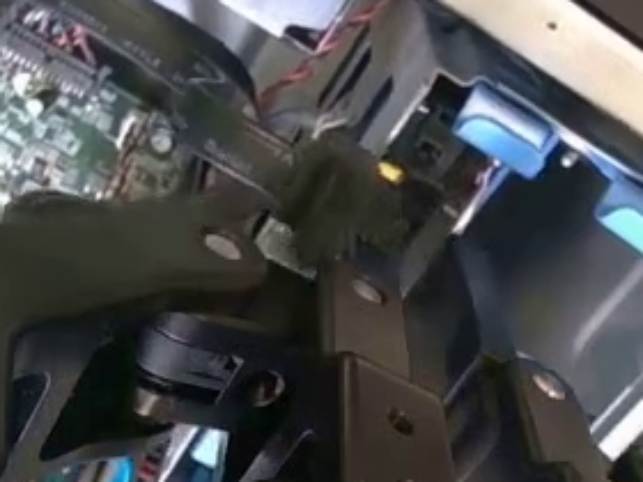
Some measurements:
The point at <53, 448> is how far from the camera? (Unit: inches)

Approximately 3.7 inches.

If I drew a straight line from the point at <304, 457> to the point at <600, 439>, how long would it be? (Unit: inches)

Estimated: 4.0 inches.

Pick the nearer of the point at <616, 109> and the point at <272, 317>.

The point at <272, 317> is closest.

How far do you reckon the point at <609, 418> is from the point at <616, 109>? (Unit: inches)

Close to 2.7 inches.

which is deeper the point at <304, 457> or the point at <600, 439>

The point at <600, 439> sits farther back.

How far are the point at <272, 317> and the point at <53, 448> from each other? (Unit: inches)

My estimate is 1.2 inches.

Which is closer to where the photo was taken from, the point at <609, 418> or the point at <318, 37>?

That's the point at <609, 418>.

